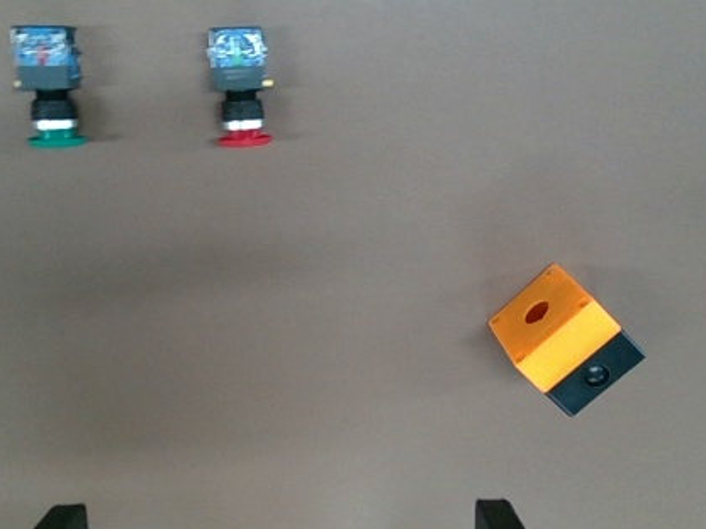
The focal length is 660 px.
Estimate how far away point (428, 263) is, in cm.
51.4
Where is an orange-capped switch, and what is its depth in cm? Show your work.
Pixel: (562, 339)
Opposite edges: (521, 293), (605, 388)
Size in pixels = √((605 - 521)² + (388 - 293)²) = 127 px
True size ≈ 9.3 cm
Distance from the camera = focal length · true size / size in pixels = 660 · 9.3 / 127 = 48.3 cm
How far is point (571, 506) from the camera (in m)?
0.608
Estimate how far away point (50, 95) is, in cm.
43.6
